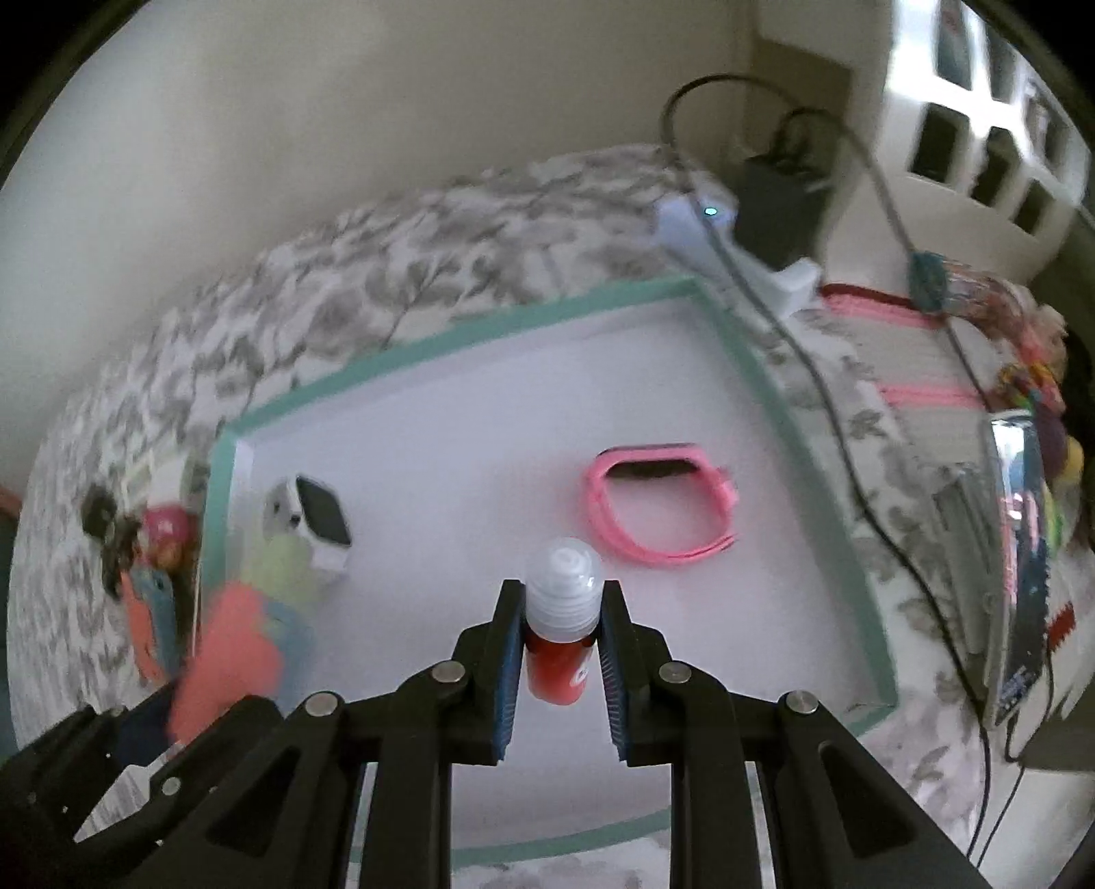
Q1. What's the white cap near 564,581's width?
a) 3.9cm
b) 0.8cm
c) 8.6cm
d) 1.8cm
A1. d

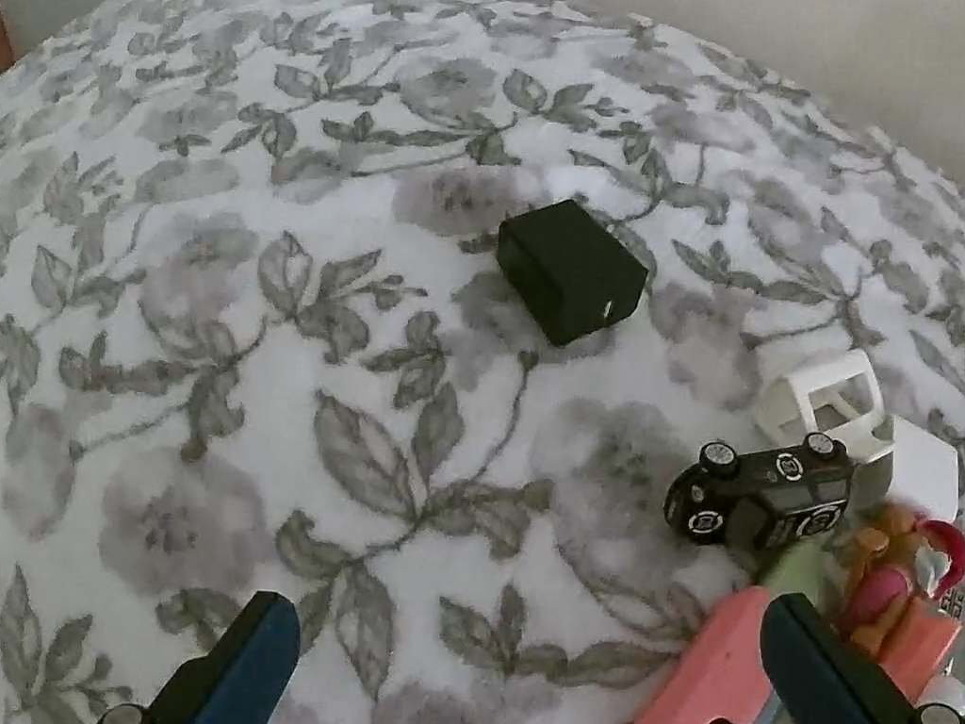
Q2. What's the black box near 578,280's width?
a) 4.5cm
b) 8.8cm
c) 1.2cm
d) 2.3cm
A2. a

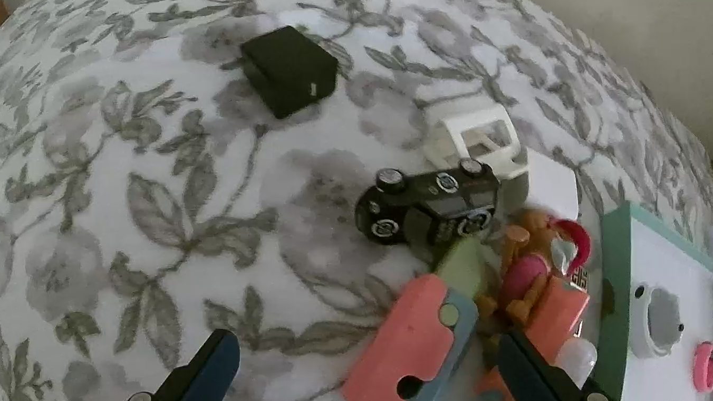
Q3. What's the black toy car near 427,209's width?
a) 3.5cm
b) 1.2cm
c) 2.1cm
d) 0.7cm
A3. a

